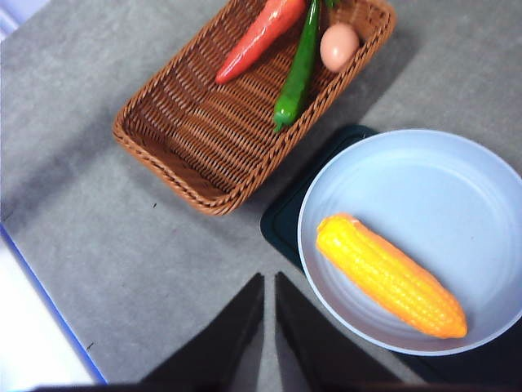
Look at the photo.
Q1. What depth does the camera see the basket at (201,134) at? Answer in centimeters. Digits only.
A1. 43.8

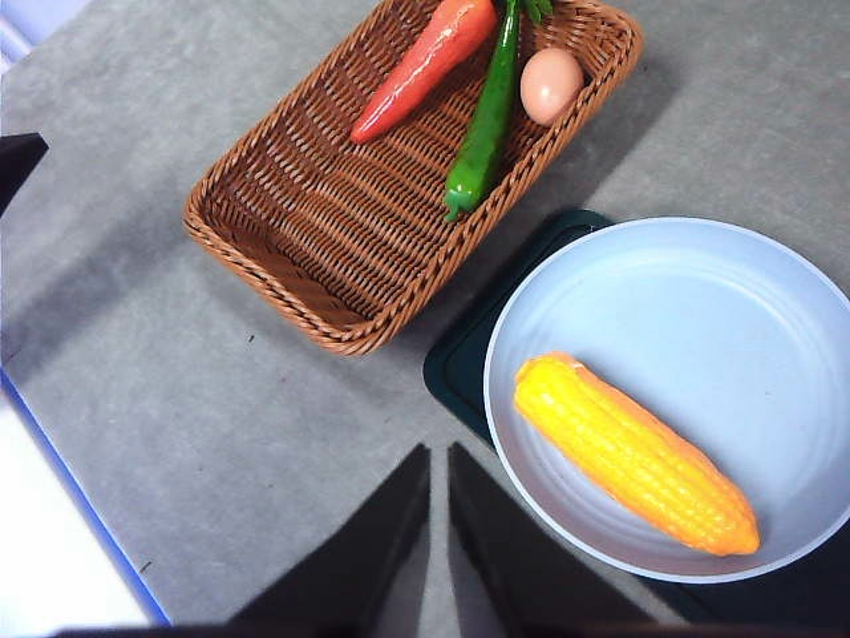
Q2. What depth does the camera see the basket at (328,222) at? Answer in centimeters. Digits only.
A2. 44.3

